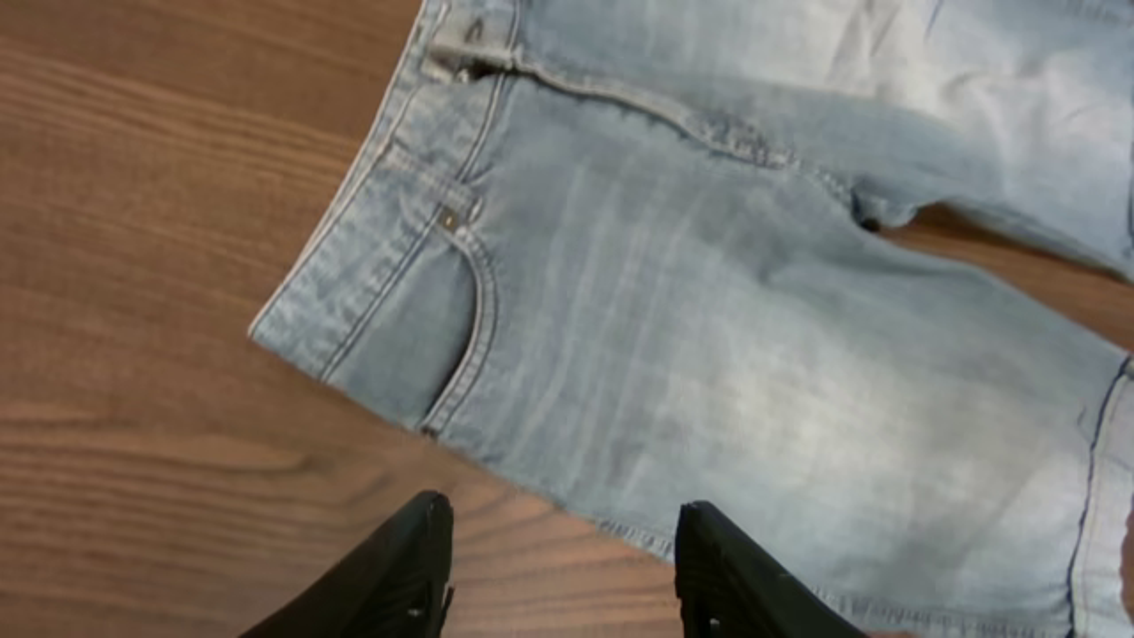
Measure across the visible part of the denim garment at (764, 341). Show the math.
Real span ~ 25.5 cm
Endpoints: (652, 552), (851, 180)
Span in the image = sqrt((851 - 652)**2 + (552 - 180)**2) = 422 px
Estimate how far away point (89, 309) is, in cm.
26.8
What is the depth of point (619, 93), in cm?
33.5
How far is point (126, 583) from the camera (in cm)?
25.9
